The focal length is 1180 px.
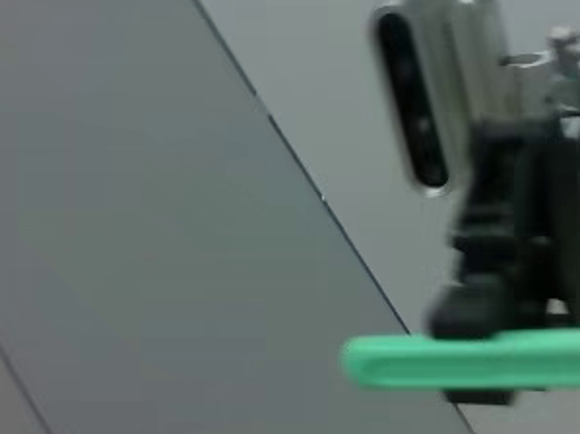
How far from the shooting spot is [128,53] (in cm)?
86.4

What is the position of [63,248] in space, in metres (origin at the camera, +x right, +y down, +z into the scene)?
(-0.134, 0.019, 0.695)

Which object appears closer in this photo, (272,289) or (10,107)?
(10,107)

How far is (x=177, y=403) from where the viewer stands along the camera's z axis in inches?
27.53

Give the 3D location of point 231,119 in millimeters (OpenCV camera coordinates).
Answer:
(-46, -77, 927)

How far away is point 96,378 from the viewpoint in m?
0.658

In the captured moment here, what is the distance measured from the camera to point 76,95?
788mm

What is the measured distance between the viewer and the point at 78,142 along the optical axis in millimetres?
760

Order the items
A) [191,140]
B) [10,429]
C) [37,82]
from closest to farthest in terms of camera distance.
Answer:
1. [10,429]
2. [37,82]
3. [191,140]

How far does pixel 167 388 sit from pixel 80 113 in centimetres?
20.0

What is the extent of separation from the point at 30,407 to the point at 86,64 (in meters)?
0.290

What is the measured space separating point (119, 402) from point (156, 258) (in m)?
0.123

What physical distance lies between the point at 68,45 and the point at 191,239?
159 millimetres

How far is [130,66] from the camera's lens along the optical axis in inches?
33.73

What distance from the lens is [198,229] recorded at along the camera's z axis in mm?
812

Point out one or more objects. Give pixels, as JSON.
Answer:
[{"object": "glue", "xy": [577, 357]}]

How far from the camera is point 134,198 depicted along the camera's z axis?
776mm

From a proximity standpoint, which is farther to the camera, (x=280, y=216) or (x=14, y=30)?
(x=280, y=216)
